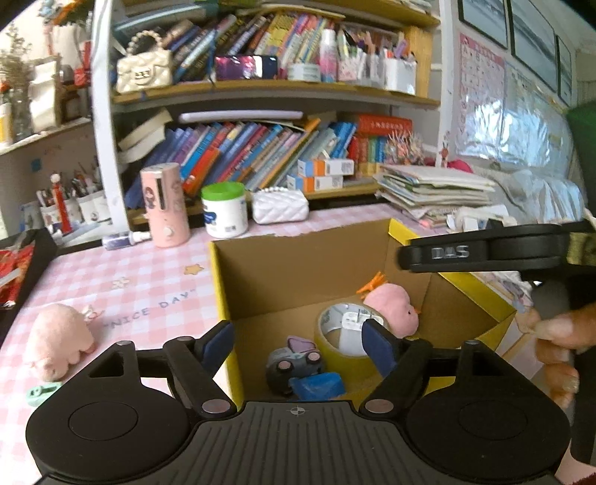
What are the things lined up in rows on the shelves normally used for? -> They are books, which are used for reading.
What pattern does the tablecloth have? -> Pink and white checks
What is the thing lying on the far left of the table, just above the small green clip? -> It is a pink soft toy that looks like a pig.
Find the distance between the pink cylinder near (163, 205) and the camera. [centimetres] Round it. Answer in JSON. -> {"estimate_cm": 49}
